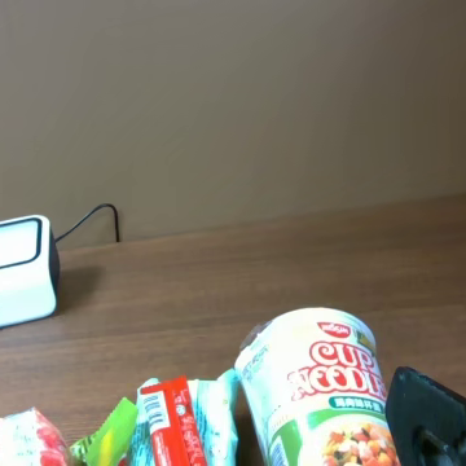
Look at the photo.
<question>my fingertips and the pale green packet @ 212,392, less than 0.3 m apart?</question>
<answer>Yes</answer>
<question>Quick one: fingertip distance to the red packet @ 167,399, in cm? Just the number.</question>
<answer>20.7</answer>
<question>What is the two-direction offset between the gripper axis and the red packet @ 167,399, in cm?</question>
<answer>1.3 to the left and 15.2 down</answer>
